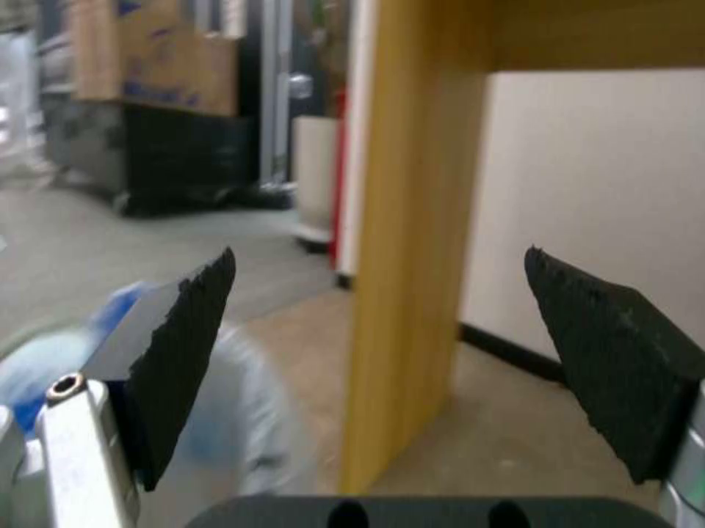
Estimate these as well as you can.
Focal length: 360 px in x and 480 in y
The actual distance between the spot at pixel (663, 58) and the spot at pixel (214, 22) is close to 234 cm.
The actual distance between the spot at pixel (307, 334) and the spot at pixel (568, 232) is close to 73 cm.
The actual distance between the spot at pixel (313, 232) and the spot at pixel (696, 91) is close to 135 cm.
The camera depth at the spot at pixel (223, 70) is 194 cm.
